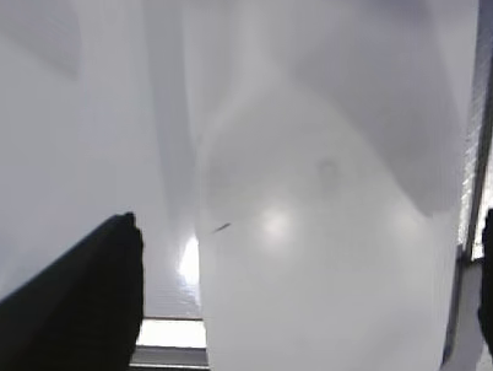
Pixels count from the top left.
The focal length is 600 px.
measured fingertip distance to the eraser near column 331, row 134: 1 inch.
